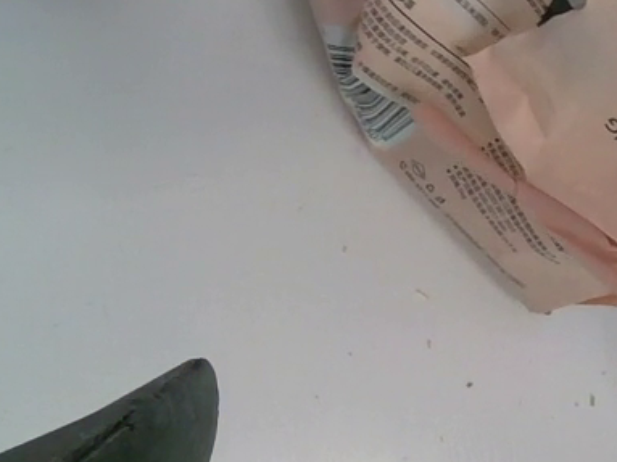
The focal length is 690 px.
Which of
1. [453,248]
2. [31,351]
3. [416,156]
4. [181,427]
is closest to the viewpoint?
[181,427]

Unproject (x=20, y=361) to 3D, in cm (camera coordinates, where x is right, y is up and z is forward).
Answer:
(-11.4, -5.3, 29.8)

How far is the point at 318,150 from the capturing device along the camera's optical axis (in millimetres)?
365

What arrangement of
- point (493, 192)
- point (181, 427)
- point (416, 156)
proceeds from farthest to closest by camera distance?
point (416, 156)
point (493, 192)
point (181, 427)

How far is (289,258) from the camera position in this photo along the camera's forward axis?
352 millimetres

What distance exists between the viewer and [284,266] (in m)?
0.350

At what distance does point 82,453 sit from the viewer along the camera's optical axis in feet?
0.320

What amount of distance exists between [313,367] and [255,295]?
4.7cm

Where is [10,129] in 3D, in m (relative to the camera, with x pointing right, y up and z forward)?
(-0.118, 0.040, 0.307)

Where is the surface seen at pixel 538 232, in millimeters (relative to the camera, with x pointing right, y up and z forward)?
(111, 0, 321)

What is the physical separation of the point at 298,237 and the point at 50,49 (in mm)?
134

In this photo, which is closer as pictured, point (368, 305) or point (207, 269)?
point (207, 269)

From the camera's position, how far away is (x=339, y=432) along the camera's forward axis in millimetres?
352

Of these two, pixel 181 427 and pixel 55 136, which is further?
pixel 55 136

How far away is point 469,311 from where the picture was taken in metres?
0.395

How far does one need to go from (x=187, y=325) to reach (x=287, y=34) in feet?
0.506

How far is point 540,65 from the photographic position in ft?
0.863

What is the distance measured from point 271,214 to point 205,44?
0.279 feet

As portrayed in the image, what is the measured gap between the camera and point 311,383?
0.349 m

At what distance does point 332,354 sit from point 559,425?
0.170m

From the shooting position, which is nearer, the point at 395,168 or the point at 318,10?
the point at 318,10

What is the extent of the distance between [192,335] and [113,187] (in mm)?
73

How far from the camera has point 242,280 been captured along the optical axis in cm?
34.0
